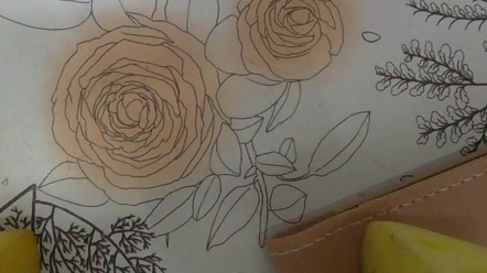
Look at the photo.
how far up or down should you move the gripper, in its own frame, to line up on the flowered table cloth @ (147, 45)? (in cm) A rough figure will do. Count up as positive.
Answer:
4
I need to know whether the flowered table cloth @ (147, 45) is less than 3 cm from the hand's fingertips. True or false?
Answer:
False.
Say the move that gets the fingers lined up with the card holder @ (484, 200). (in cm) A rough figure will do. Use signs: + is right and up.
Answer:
(6, 1)
